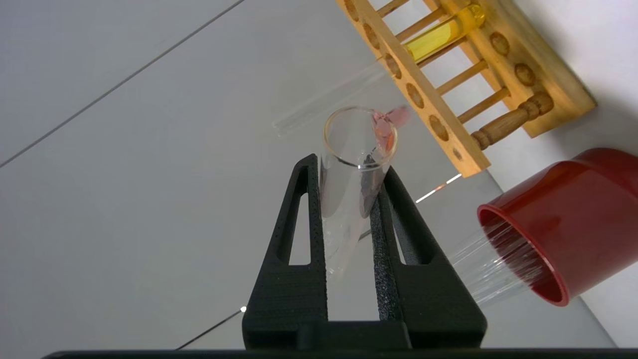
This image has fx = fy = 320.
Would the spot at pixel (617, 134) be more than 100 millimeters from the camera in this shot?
yep
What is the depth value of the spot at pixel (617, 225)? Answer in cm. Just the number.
19.2
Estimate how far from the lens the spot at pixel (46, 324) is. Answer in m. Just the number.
0.489
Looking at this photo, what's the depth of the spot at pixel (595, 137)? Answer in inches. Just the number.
8.8
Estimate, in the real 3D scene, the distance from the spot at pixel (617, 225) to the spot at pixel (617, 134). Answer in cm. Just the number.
6.0
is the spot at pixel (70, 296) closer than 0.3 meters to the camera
nope
